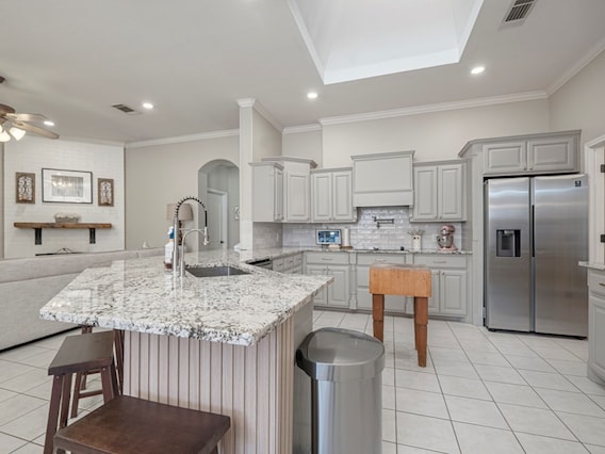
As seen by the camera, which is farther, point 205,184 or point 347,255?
point 205,184

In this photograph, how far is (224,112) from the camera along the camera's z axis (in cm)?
482

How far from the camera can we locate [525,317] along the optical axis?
3586 mm

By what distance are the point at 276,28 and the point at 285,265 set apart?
269 cm

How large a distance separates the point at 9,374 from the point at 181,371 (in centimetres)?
244

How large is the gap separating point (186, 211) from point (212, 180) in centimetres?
128

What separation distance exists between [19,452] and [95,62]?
11.9 ft

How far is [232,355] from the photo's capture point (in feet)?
3.50

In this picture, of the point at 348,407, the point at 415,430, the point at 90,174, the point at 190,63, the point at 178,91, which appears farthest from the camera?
the point at 90,174

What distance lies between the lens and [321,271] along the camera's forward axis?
458cm

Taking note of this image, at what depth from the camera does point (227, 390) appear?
3.52ft

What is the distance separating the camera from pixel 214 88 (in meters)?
3.99

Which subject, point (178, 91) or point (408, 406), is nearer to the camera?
point (408, 406)

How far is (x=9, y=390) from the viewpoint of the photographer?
7.06 ft

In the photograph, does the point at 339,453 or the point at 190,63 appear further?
the point at 190,63

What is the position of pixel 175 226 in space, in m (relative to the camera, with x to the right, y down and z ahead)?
(-0.82, 0.00, 1.90)

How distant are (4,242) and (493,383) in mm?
7700

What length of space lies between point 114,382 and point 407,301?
3547mm

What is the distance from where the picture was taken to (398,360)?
2.84 meters

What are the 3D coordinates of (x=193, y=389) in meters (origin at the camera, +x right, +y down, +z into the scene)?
(-0.41, 0.61, 1.10)

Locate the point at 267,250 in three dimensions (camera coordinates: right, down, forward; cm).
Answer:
(-51, 35, 435)

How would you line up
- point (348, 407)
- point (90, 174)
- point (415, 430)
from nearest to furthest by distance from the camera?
point (348, 407) → point (415, 430) → point (90, 174)

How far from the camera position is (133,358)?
118 centimetres
